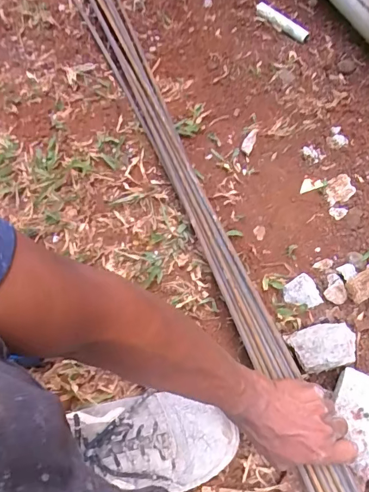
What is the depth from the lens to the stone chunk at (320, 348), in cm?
50.6
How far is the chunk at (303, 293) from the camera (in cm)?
55.3
